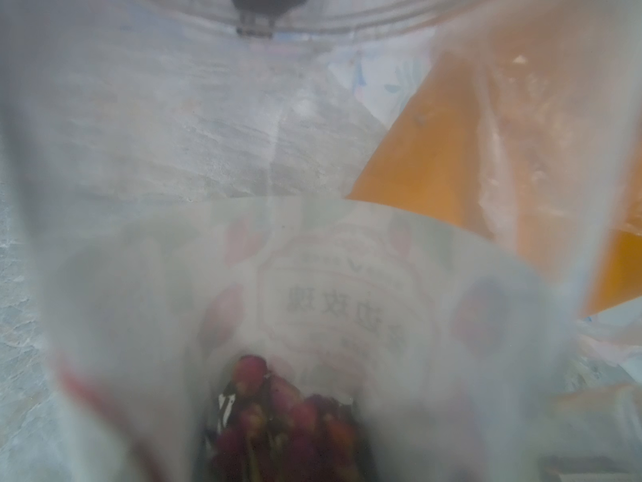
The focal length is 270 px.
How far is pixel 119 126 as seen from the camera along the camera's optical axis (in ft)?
0.834

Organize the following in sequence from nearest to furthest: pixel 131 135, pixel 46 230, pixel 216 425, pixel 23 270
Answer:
1. pixel 216 425
2. pixel 23 270
3. pixel 46 230
4. pixel 131 135

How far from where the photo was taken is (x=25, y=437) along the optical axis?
0.445 feet

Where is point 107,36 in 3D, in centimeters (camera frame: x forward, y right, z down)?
(26.6, -23.0, -20.6)

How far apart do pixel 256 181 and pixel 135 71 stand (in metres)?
0.173

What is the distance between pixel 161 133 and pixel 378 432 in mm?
303

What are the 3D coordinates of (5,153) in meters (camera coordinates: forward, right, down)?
(0.208, -0.279, -0.073)

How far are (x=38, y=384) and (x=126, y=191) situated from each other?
0.157 meters

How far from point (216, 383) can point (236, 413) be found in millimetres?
19

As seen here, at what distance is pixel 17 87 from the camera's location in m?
0.231

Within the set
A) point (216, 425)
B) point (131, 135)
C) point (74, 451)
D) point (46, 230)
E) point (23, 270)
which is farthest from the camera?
point (131, 135)

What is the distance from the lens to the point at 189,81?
0.286 m

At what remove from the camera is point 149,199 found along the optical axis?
0.809 ft

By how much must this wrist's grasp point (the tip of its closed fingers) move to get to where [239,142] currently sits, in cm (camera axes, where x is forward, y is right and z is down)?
(19.2, -8.0, -15.1)

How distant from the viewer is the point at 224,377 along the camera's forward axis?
0.095 meters

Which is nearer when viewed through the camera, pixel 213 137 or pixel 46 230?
pixel 46 230

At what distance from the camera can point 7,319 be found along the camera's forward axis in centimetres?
15.6

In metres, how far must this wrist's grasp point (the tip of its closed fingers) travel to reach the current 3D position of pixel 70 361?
0.170

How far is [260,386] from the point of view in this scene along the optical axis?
0.084m

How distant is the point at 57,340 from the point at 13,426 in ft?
0.153

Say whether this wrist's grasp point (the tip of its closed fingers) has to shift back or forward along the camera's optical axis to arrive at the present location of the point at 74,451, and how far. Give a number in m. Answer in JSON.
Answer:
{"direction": "forward", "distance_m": 0.047}

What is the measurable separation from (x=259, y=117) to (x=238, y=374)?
27.4cm

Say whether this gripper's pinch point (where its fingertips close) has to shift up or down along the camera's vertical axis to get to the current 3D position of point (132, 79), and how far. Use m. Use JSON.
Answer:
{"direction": "up", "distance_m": 0.212}

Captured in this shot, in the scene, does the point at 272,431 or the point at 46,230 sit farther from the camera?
the point at 46,230

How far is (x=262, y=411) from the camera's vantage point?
0.076 m

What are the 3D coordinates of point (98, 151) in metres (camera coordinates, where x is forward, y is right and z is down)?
(0.240, -0.217, -0.082)

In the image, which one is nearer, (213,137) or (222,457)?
(222,457)
